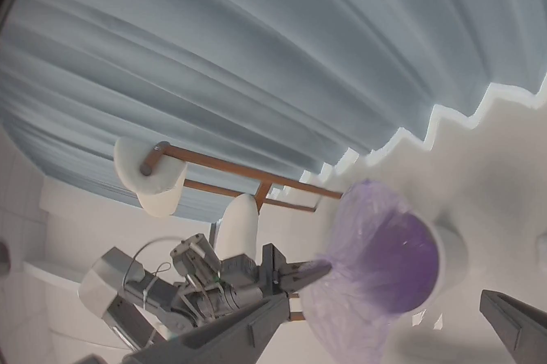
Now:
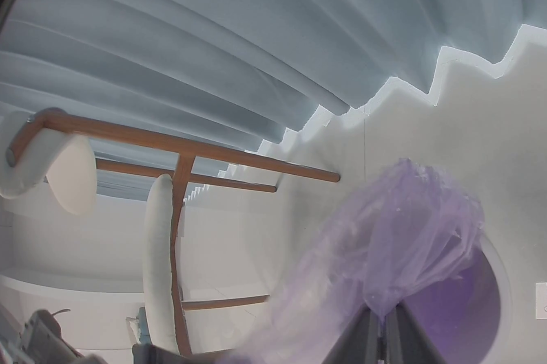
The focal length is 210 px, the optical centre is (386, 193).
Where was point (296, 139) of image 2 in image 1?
[331, 172]
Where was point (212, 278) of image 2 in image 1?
hidden
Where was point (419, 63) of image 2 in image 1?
[415, 120]
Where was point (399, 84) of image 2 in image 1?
[405, 134]
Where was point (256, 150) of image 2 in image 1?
[299, 178]
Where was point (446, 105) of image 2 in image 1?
[437, 148]
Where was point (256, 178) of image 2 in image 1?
[298, 200]
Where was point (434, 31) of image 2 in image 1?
[426, 97]
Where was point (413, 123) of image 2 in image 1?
[414, 162]
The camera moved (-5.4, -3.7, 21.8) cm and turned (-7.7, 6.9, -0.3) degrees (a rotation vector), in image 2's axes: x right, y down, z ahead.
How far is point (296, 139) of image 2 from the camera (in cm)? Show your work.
Same point in image 1: (331, 172)
Lens distortion: too large to triangulate
Estimated depth ≈ 75.0 cm
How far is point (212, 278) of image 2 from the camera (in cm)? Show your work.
Same point in image 1: hidden, so can't triangulate
Estimated depth ≈ 112.3 cm
